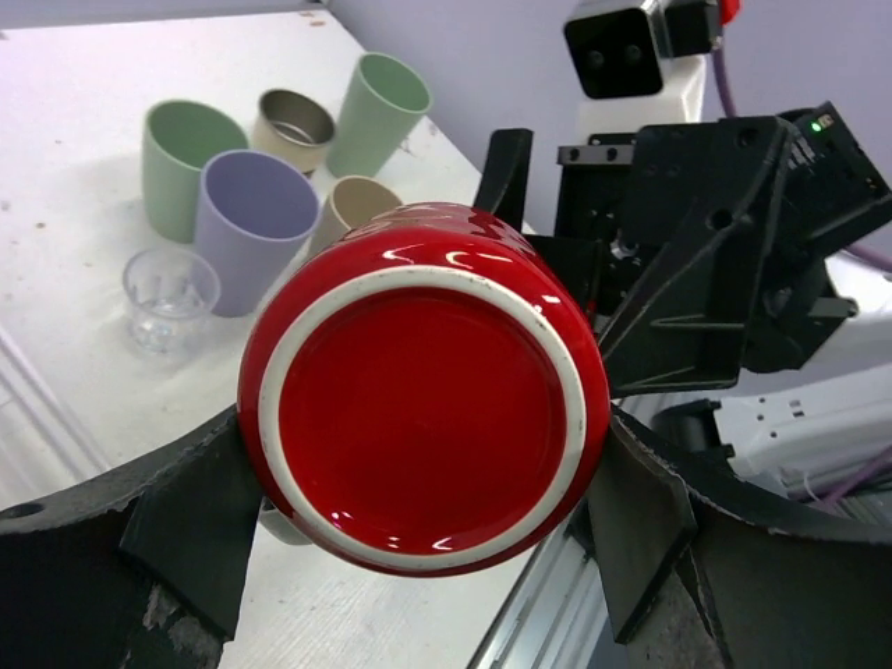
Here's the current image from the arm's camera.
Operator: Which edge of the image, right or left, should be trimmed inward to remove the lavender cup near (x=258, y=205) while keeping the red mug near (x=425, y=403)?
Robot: left
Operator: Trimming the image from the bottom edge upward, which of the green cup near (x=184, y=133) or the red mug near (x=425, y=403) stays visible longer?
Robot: the green cup
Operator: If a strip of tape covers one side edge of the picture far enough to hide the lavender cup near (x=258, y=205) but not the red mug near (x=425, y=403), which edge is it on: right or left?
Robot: left
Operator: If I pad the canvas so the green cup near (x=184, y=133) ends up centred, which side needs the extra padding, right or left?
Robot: left
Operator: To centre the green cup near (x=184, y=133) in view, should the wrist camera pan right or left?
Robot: left
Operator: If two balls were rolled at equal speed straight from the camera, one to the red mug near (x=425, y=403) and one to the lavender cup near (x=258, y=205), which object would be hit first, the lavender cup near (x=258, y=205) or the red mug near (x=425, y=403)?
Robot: the red mug
